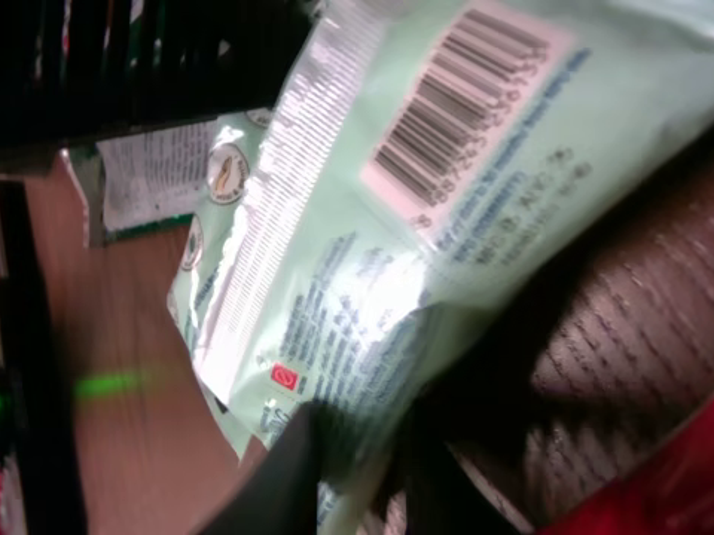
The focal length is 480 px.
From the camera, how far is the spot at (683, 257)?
7.0 cm.

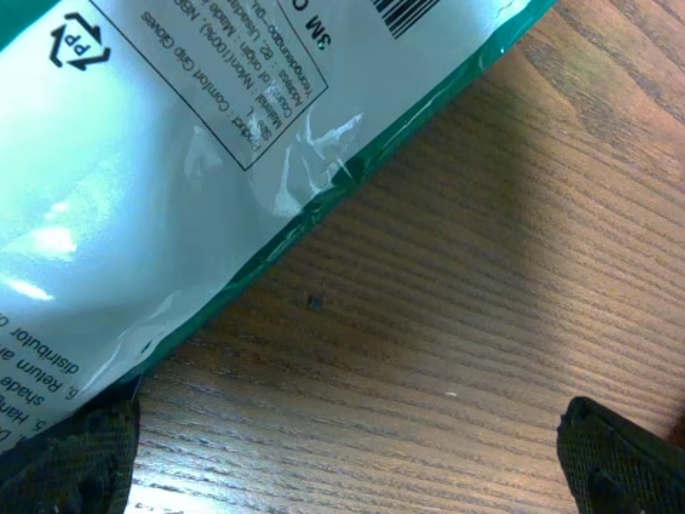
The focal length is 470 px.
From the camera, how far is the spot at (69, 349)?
7.6 cm.

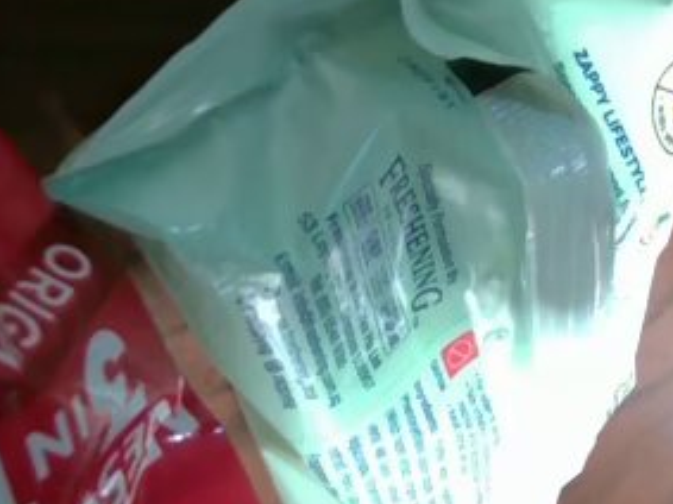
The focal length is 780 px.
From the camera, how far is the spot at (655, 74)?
12.4 cm.

